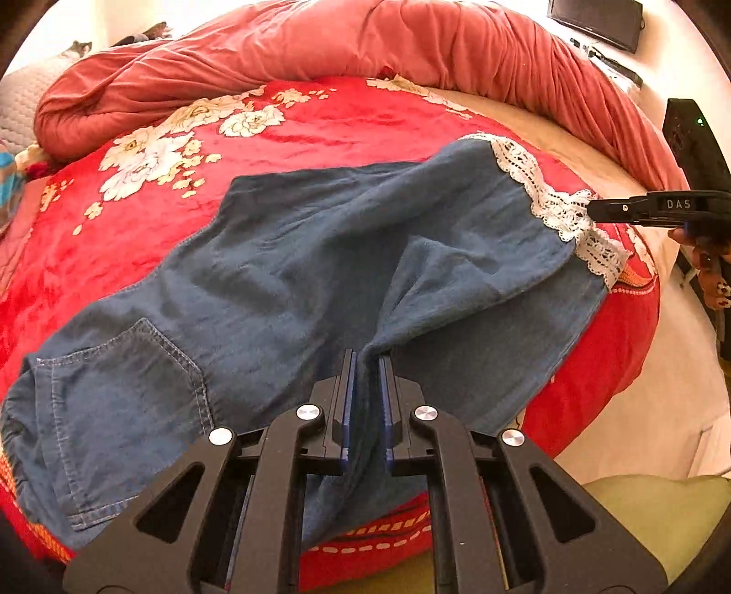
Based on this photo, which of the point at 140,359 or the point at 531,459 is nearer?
the point at 531,459

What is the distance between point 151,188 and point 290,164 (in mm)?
173

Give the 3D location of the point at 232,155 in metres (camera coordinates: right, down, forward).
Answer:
(-0.159, -0.165, 0.284)

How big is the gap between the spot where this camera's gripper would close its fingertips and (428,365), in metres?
0.031

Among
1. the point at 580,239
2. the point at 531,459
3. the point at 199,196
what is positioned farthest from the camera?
the point at 199,196

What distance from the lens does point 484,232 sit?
0.194 m

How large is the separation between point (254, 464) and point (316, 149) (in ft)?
1.048

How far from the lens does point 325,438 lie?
0.231 feet

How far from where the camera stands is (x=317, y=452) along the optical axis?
2.57 inches

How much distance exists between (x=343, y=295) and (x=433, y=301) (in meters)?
0.047

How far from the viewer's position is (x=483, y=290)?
14.6 centimetres

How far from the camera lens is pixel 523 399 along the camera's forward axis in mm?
124

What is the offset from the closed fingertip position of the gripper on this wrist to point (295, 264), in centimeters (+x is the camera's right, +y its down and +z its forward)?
(-4.0, -5.1, 3.0)

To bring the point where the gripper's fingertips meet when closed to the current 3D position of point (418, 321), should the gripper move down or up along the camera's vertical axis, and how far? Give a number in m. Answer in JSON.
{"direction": "up", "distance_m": 0.021}

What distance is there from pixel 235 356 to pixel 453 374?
107 millimetres

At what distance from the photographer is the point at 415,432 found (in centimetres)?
7.2

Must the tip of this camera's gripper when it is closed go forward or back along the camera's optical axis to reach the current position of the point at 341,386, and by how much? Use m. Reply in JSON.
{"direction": "back", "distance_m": 0.036}

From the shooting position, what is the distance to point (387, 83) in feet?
1.600

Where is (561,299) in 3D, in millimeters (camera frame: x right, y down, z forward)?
(140, 5, 165)

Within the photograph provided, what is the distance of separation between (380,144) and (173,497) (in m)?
0.359

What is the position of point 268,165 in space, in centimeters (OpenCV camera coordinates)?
(-10.4, -13.6, 26.8)

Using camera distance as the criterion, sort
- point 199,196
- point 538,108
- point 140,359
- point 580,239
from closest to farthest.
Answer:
1. point 140,359
2. point 580,239
3. point 199,196
4. point 538,108

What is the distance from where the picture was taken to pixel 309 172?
0.221 meters

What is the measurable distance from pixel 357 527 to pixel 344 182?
0.237 meters

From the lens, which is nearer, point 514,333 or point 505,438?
point 505,438

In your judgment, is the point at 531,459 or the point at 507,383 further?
the point at 507,383

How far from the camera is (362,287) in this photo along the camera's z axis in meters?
0.155
